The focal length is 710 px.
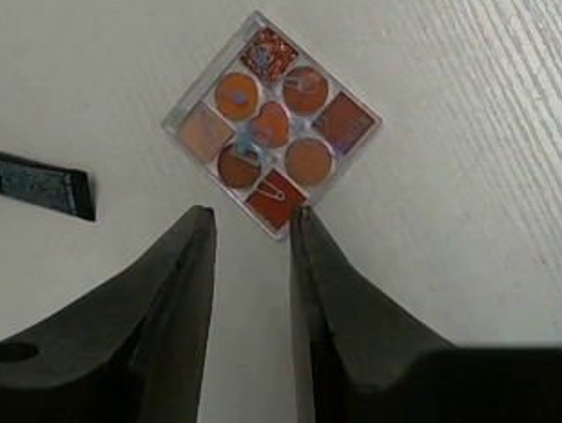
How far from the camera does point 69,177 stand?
30.4cm

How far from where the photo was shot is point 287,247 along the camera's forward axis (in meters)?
0.299

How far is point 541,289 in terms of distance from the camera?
0.914 ft

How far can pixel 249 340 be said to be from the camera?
306mm

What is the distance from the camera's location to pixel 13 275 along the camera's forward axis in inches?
12.92

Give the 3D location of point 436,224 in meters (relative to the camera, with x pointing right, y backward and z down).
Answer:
(0.062, -0.285, 0.005)

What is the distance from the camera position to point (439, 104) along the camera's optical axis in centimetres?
28.1

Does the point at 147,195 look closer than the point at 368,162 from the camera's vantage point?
No

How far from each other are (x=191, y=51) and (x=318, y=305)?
22.4 centimetres

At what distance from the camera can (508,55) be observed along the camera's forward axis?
0.897ft

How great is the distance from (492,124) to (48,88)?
0.636 feet

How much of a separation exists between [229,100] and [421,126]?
0.080 metres

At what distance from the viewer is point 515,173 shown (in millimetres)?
277

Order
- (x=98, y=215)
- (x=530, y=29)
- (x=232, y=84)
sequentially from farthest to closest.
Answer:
(x=98, y=215)
(x=232, y=84)
(x=530, y=29)

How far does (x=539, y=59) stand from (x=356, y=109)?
7.4 centimetres

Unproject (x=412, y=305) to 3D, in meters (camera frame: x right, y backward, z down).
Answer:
(0.053, -0.290, 0.037)

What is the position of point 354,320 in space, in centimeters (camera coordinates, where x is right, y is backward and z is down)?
(0.9, -8.9, 1.3)

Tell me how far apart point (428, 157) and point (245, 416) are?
0.133 metres

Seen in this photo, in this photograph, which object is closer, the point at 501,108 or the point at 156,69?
the point at 501,108

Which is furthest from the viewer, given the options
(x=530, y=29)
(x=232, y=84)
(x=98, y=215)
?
(x=98, y=215)

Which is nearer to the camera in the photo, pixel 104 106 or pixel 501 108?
pixel 501 108

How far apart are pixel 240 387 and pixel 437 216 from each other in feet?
0.361

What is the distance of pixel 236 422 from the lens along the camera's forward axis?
310 mm
